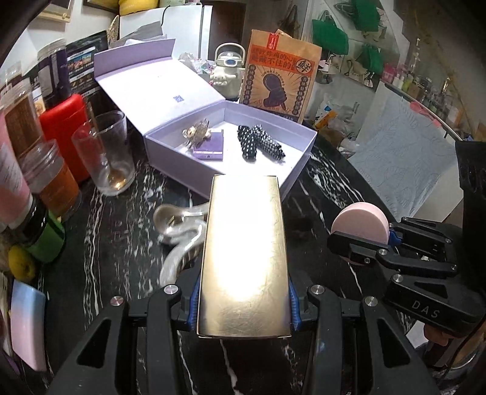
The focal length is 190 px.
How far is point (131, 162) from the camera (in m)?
0.245
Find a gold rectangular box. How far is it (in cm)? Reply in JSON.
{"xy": [243, 295], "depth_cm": 8.1}
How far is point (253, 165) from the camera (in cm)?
31.5
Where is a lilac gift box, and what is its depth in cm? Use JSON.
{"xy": [162, 96], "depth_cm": 29.2}
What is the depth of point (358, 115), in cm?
170.7
